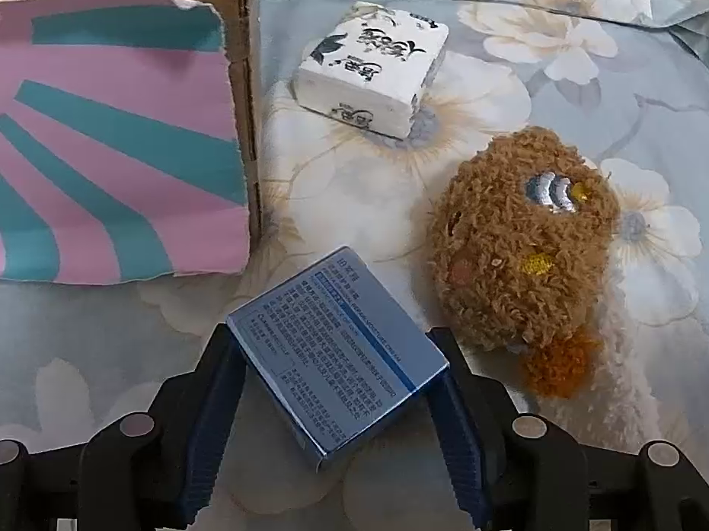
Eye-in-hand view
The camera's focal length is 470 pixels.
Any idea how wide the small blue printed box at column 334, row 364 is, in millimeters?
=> Around 33 millimeters
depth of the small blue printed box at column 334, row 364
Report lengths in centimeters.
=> Around 9.3 centimeters
